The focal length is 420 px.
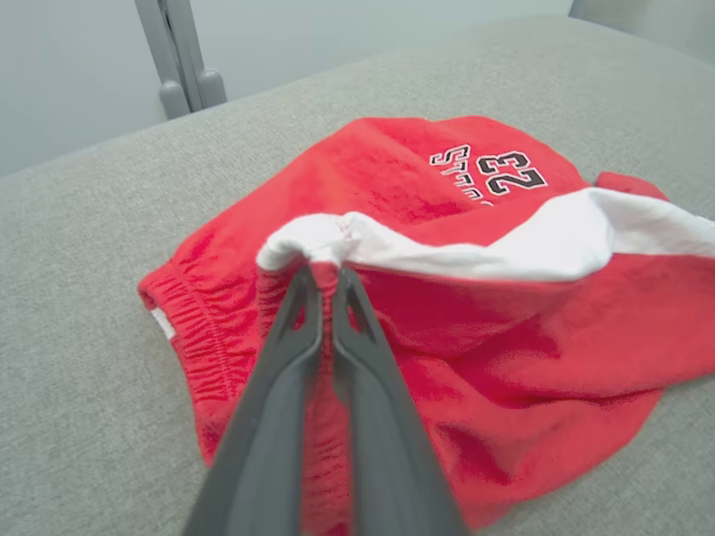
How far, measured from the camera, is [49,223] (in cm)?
24.8

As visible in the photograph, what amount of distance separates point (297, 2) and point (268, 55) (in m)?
0.100

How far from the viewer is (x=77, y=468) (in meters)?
0.157

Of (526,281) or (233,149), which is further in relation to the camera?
(233,149)

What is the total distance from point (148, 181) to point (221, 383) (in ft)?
0.599

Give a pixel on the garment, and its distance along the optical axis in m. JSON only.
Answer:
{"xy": [535, 306], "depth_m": 0.160}

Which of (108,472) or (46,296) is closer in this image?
(108,472)

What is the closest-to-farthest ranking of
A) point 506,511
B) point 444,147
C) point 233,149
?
point 506,511 → point 444,147 → point 233,149

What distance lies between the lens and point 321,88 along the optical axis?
0.386 metres

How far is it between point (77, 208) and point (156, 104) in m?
0.494

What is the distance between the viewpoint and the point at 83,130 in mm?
617

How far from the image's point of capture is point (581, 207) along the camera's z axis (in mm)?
177

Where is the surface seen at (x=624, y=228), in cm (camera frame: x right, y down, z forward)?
(12.0, -1.8, 19.8)

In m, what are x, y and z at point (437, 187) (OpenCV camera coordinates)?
(0.045, -0.045, 0.240)

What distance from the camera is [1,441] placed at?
160 mm

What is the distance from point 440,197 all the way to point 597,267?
9.7 cm

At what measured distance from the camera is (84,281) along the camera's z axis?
21.6 cm

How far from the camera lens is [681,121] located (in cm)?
35.7
